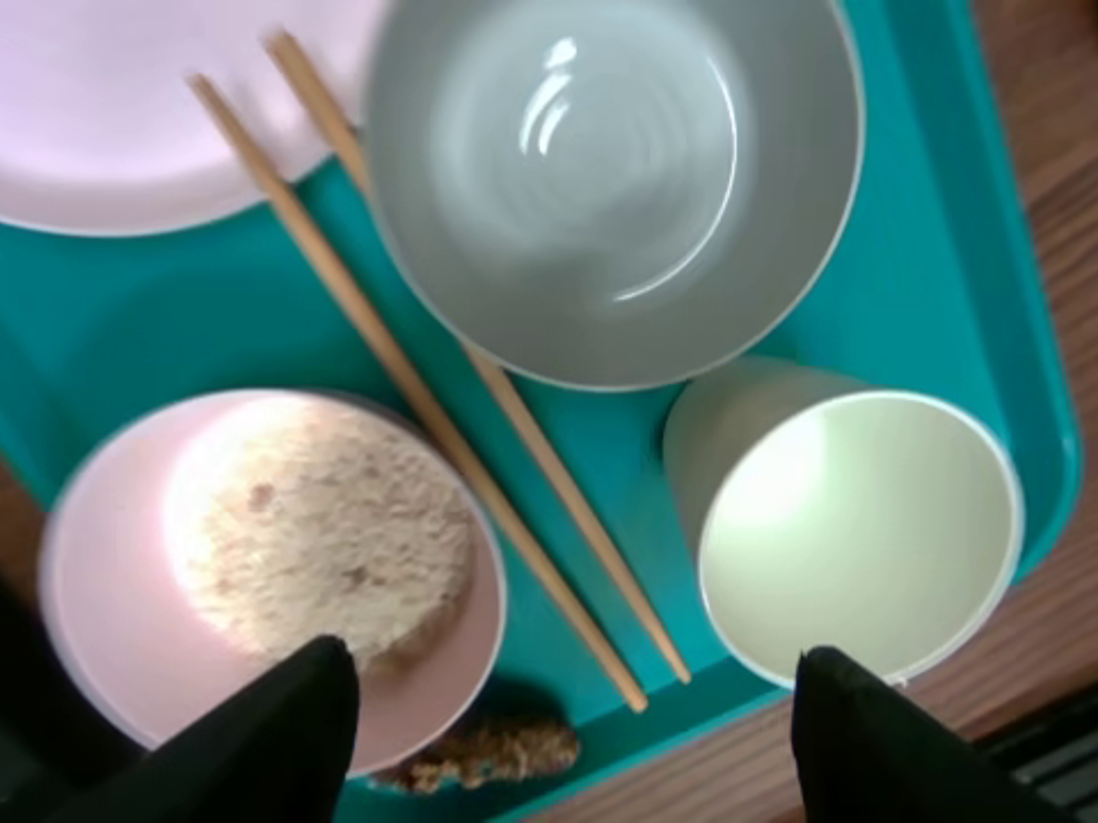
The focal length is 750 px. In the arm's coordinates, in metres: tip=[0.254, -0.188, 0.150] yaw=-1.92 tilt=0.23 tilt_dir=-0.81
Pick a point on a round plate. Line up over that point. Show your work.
Round plate: pixel (30, 117)
Going straight down, the gripper lands at: (531, 419)
Error right in the image ≈ -0.133 m
Error up in the image ≈ 0.082 m
Image right, in the arm's axes = (cos(yaw), sin(yaw)) = (cos(-1.92), sin(-1.92)) = (-0.342, -0.940)
Image up, in the arm's axes = (-sin(yaw), cos(yaw)) = (0.940, -0.342)
Move = error right × image right + error up × image up = -0.133 × (-0.342, -0.940) + 0.082 × (0.940, -0.342) = (0.123, 0.097) m
Goal = tip + move = (0.254, -0.188) + (0.123, 0.097) = (0.377, -0.091) m
Distance to move = √(0.123² + 0.097²) = 0.157 m
Lined up already (within 0.02 m)? 0.157 ≥ 0.02, so no
